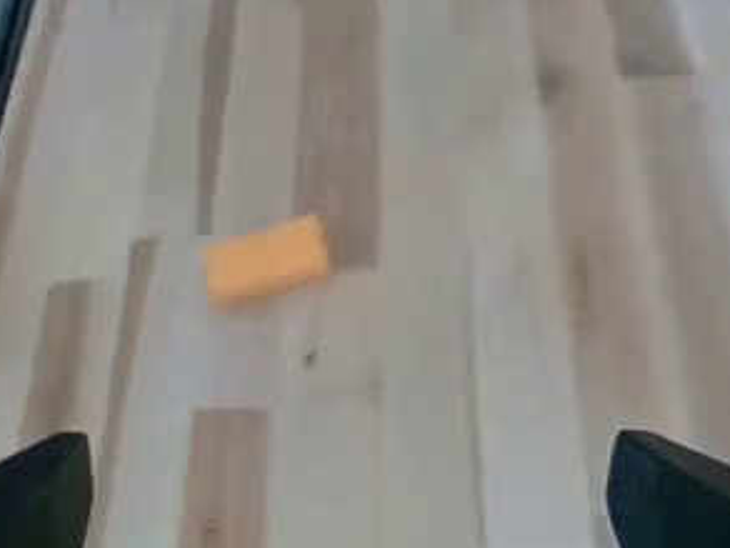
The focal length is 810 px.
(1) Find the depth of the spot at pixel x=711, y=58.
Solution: 19 inches
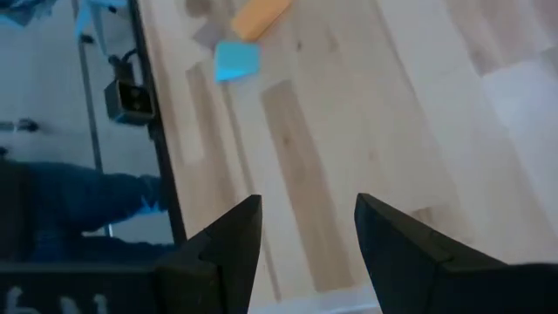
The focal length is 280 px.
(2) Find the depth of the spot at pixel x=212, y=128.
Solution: 13 inches
